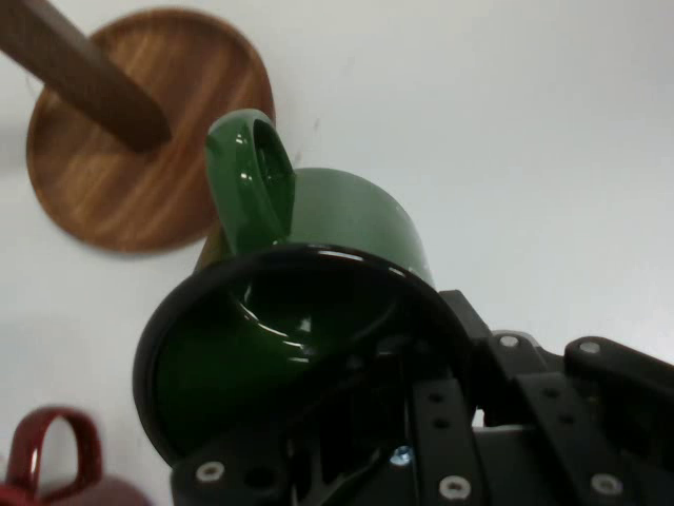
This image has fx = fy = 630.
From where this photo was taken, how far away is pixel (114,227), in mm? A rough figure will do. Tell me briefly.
The distance between the lens and pixel (114,227) is 346 millimetres.
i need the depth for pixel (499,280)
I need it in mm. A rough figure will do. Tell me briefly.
Along the camera's viewing axis, pixel (499,280) is 311 millimetres out.
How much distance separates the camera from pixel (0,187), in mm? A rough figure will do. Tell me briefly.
Measured from the camera, pixel (0,187) is 372 millimetres away.
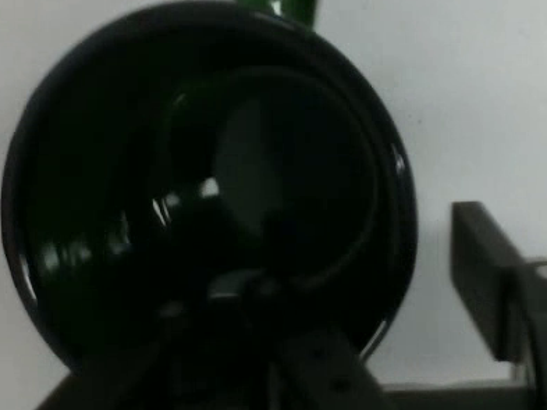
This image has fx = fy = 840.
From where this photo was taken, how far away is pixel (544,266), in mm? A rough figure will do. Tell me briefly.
The distance between the lens and pixel (544,266) is 151 millimetres.
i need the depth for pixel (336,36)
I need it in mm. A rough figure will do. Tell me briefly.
Along the camera's viewing axis, pixel (336,36) is 243 millimetres out.
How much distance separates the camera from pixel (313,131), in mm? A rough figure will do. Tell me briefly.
Measured from the camera, pixel (313,131) is 240 millimetres away.
